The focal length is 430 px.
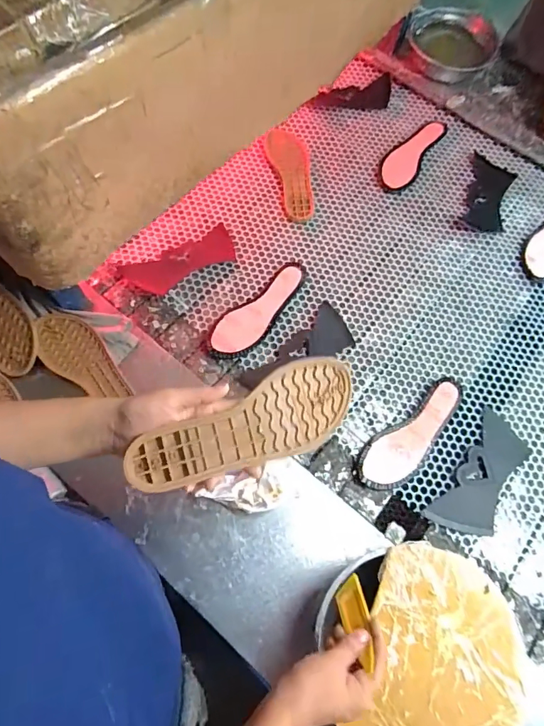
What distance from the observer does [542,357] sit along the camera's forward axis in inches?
30.57

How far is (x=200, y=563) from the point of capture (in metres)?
0.579

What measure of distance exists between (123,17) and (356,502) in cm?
66.3

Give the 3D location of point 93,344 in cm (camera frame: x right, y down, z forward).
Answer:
(-28.0, -2.9, 66.4)

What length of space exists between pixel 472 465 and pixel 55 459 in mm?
600

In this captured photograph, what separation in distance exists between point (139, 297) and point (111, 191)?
0.229 metres

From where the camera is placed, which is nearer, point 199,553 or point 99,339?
point 199,553

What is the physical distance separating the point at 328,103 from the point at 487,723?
1.116 metres

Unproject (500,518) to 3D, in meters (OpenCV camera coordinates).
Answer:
(0.352, 0.240, 0.668)

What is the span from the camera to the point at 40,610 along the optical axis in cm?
24.3

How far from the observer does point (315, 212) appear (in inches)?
33.66

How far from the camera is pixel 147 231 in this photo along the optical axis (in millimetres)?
798

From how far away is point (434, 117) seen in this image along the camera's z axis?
0.955 m

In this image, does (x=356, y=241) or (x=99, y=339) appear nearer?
(x=99, y=339)

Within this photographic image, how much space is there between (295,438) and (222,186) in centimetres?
60.7

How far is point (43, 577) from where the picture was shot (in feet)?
0.825

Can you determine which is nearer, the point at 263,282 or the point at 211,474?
the point at 211,474

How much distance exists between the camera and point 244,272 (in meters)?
0.787

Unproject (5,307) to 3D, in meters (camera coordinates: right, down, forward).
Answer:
(-0.406, -0.084, 0.643)

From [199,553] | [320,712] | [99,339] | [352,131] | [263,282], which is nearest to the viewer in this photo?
[320,712]

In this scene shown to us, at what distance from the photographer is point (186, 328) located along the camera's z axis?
74.0cm

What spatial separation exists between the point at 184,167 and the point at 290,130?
16.47 inches

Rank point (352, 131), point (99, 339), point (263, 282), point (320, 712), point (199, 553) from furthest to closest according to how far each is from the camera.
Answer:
1. point (352, 131)
2. point (263, 282)
3. point (99, 339)
4. point (199, 553)
5. point (320, 712)
